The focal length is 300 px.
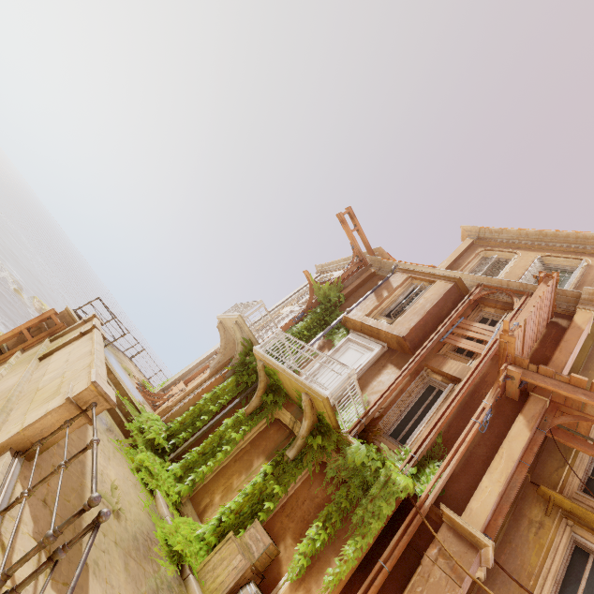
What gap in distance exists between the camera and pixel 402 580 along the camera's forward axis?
5.85 metres

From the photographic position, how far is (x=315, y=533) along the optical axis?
258 inches

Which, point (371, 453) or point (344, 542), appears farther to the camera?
point (371, 453)

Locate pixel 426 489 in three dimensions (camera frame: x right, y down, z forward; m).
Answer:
(2.90, 4.30, 6.69)

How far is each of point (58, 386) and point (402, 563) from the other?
746 centimetres

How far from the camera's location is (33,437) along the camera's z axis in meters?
4.11

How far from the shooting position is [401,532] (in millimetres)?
6208

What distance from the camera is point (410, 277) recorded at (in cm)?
1347

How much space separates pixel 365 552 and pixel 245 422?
4.81 metres

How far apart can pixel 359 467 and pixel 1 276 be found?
53.4 m

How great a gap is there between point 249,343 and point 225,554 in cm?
696

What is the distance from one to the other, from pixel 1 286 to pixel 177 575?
5065 cm

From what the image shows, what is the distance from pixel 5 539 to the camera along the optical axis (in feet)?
9.76

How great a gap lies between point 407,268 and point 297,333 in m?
5.84

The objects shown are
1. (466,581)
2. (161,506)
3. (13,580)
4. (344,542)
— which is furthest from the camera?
(161,506)

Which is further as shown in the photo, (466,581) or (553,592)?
(553,592)

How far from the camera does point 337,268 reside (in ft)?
62.9

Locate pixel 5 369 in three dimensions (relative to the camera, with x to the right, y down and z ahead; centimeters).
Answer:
(-792, 198, 815)

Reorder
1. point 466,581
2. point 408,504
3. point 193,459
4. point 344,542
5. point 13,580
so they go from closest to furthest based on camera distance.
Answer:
point 13,580 < point 466,581 < point 344,542 < point 408,504 < point 193,459

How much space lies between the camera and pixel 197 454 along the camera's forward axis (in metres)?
9.12

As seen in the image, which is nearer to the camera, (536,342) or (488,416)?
(488,416)

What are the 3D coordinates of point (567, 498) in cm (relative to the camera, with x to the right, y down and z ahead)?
(633, 473, 703)

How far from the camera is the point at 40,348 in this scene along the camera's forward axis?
8.91m
